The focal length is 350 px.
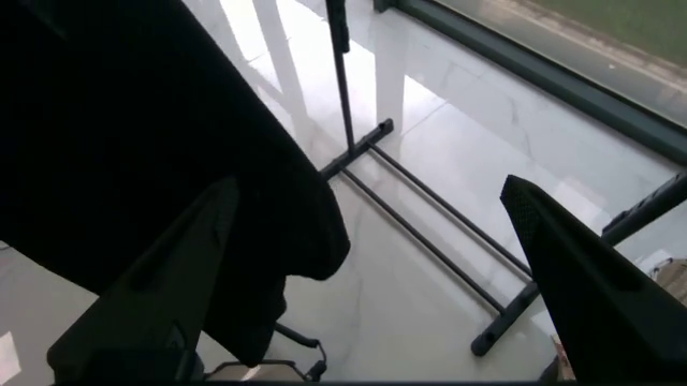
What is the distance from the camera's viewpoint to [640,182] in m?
1.177

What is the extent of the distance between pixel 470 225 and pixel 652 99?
2.439 ft

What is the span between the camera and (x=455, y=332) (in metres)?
1.000

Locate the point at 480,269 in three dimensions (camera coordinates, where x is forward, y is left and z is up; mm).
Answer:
(1086, -433, -243)

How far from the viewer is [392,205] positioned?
4.018 feet

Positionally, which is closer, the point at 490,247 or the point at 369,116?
the point at 490,247

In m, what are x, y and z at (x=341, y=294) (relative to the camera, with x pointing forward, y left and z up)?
(1.083, 0.004, -0.319)

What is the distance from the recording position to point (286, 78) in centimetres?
159.3

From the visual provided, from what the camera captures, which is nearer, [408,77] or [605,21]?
[605,21]

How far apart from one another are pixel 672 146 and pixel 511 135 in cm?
50.0

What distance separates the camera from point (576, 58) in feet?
4.074

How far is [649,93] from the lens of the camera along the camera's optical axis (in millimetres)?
1138

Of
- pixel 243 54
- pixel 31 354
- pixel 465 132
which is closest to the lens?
pixel 31 354

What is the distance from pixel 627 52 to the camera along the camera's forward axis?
1.113 m

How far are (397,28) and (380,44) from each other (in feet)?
0.458

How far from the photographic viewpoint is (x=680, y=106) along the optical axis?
109.8 cm

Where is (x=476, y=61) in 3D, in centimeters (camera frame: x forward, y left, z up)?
(151.9, -58.7, 57.9)

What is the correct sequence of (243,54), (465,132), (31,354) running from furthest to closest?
(243,54), (465,132), (31,354)

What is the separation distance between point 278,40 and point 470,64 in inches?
37.00

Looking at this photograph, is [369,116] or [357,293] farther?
[369,116]

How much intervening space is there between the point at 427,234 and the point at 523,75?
824 mm

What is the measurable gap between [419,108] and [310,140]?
18.45 inches

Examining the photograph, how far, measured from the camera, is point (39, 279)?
3.672 ft
